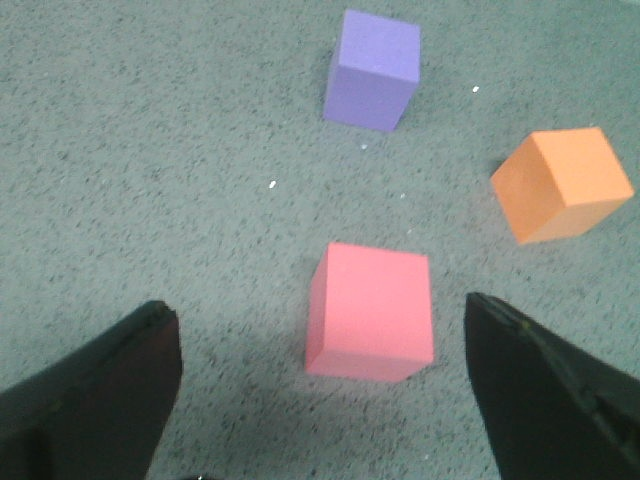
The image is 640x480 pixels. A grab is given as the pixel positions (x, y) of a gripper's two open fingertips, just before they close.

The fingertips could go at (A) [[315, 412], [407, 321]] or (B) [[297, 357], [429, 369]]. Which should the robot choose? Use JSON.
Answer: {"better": "B", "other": "finger_hits_object"}

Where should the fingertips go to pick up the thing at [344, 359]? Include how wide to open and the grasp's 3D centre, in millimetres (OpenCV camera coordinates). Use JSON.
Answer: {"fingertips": [[293, 340], [430, 371]], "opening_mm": 82, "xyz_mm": [24, 79, 282]}

